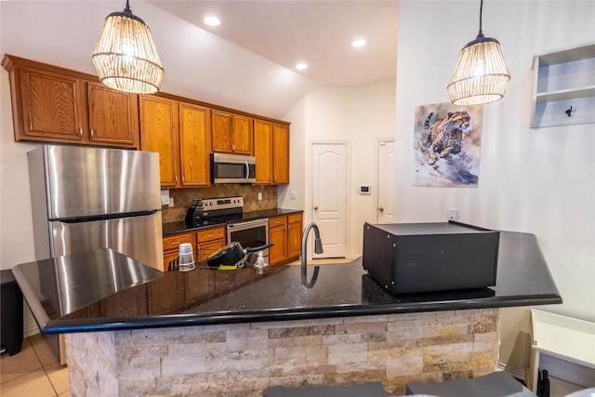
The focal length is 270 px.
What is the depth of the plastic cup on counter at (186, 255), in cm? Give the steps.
Opposite edges: (184, 243), (187, 271)
Physical size ≈ 14.3 cm
Size in the image = sqrt((187 - 184)^2 + (271 - 243)^2) = 28 px
Distance = focal length * physical size / size in the image = 270 * 14.3 / 28 = 137.9 cm
